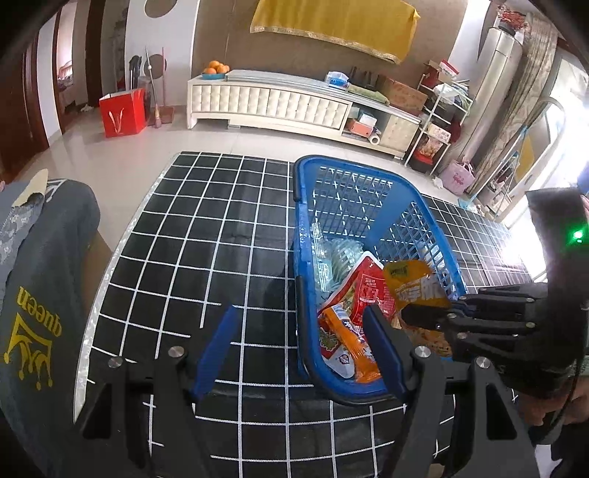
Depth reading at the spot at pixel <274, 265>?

0.308 meters

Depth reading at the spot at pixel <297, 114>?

1.356 meters

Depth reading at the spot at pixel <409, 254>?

0.277 meters

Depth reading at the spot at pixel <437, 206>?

0.522 meters

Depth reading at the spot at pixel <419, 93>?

1.219 meters

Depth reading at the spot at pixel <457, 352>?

0.095 meters

